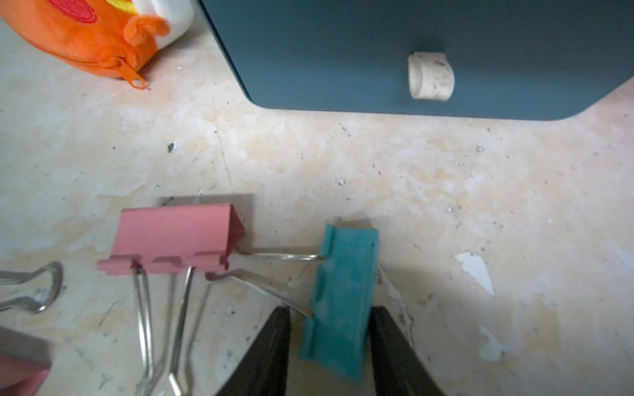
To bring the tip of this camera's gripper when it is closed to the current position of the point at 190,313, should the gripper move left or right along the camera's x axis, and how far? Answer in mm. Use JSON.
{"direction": "left", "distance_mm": 59}

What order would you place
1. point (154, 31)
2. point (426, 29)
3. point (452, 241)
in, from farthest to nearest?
point (154, 31), point (452, 241), point (426, 29)

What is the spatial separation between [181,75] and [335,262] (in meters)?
0.14

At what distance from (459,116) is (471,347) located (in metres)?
0.10

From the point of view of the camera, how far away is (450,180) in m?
0.11

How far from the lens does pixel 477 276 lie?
0.319ft

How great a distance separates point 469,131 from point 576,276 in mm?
77

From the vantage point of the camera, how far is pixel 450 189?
0.11 metres

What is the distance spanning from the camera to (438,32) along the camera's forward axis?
0.265 ft

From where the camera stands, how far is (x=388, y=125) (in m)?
0.12

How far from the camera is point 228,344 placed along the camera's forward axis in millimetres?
90

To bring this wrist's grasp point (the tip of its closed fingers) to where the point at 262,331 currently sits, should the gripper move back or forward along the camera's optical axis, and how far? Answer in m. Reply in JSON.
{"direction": "back", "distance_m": 0.017}

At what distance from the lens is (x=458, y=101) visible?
0.362 feet

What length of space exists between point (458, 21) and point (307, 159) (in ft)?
0.26

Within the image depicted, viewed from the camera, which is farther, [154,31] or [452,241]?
[154,31]

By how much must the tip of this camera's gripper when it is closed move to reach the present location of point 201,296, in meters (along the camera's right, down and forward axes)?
(-0.055, -0.009, 0.001)

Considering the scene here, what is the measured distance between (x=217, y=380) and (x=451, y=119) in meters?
0.16

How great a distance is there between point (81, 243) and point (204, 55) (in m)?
0.12

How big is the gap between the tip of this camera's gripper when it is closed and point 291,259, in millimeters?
29

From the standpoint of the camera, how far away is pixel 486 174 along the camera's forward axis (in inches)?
4.45

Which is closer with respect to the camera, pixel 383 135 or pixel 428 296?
pixel 428 296

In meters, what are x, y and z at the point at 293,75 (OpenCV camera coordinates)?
(-0.015, -0.051, 0.103)

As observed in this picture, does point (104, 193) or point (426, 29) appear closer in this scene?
point (426, 29)

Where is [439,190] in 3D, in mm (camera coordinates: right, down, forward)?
(56, -1, 111)

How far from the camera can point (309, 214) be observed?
108 millimetres

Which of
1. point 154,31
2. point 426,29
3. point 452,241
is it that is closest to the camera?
point 426,29

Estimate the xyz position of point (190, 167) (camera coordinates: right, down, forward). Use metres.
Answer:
(-0.072, -0.013, 0.117)
